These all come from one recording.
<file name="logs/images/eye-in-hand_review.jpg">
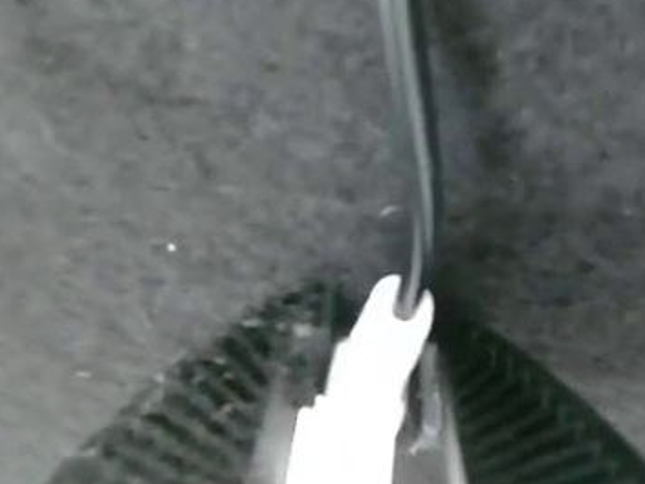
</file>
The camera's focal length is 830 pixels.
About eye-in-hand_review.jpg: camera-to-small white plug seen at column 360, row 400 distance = 11.8 cm.
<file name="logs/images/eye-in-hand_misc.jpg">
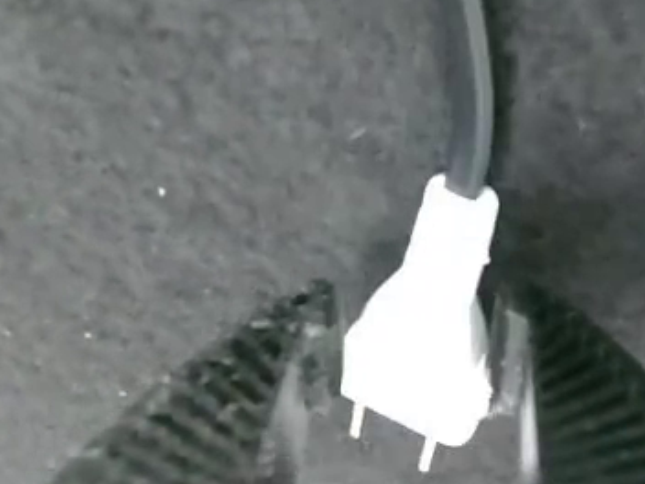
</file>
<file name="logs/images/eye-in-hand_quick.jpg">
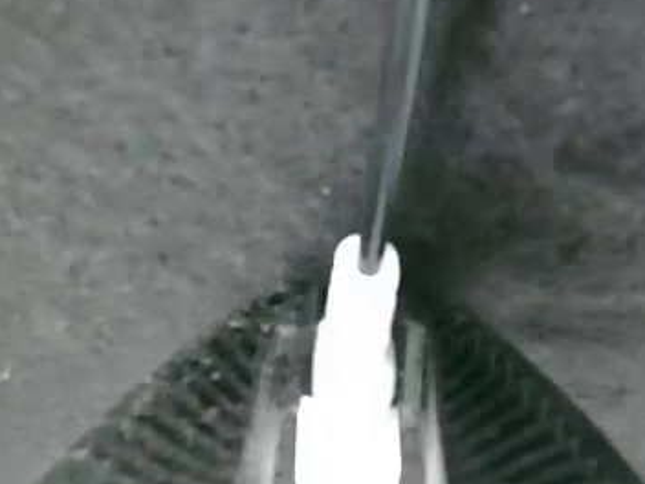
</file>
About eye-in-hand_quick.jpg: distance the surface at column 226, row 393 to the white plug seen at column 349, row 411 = 2.2 cm.
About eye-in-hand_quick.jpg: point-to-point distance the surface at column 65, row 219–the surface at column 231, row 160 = 2.8 cm.
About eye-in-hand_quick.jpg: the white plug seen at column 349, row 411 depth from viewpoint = 11.9 cm.
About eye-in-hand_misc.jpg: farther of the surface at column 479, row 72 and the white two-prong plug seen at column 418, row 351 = The white two-prong plug seen at column 418, row 351.
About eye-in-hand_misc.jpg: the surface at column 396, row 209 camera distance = 11.5 cm.
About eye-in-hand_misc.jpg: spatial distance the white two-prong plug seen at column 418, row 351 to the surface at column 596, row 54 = 4.7 cm.
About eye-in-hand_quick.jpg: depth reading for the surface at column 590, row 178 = 9.5 cm.
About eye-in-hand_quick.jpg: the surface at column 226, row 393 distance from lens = 10.4 cm.
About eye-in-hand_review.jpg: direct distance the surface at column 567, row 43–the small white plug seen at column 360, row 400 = 6.0 cm.
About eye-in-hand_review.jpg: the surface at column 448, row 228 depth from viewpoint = 10.1 cm.
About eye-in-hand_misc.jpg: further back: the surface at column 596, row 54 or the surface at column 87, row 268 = The surface at column 87, row 268.
